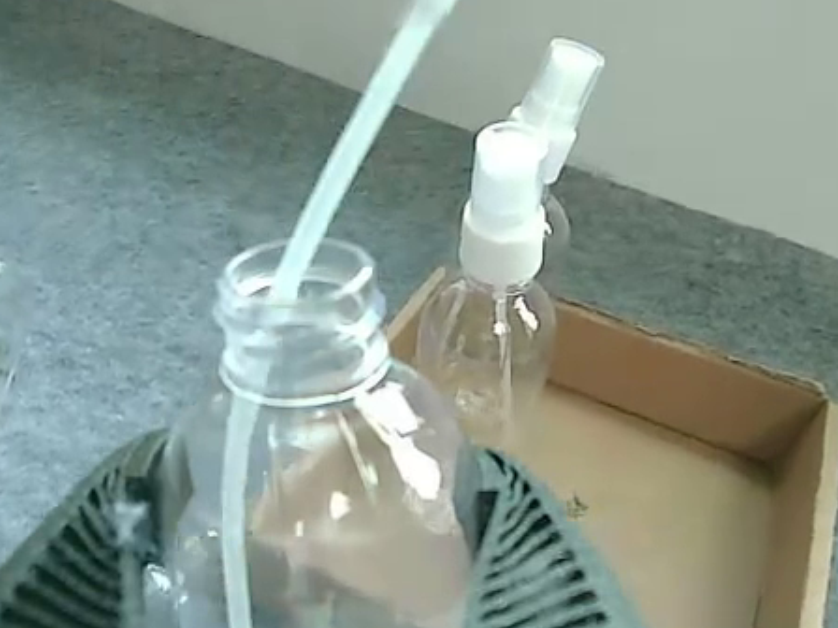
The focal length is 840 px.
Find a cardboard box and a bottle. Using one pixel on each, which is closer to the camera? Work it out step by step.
Cardboard box: pixel (694, 460), depth ≈ 32.1 cm
Bottle: pixel (354, 535), depth ≈ 10.5 cm
Comparison: 10.5 < 32.1
Closer to the camera: bottle
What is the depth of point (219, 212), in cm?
44.2
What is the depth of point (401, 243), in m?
0.426
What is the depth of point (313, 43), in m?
0.569
